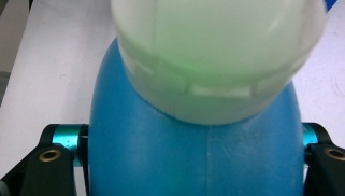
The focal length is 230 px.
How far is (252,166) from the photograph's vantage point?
6.4 centimetres

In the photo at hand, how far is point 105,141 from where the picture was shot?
0.067 metres

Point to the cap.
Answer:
[215, 38]

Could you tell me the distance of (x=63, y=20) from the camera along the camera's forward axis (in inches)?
11.74

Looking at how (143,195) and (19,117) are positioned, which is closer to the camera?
(143,195)

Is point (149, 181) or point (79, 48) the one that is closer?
point (149, 181)

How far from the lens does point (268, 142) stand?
6.8 cm

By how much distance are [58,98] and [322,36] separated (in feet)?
1.061

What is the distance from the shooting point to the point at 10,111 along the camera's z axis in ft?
0.742

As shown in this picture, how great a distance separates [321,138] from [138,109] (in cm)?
6.9

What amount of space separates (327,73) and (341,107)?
0.043 metres

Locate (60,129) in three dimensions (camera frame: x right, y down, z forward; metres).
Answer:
(-0.042, 0.012, 0.085)

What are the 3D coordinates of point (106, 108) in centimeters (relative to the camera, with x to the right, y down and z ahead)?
(-2.0, 0.3, 7.0)

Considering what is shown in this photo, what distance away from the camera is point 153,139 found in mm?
63

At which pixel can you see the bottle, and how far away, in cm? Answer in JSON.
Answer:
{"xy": [193, 151], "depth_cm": 6.3}

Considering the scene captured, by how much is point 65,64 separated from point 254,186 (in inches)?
9.99

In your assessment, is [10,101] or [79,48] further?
[79,48]

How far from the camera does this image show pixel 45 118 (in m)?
0.224

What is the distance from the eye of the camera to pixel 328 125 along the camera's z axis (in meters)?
0.241
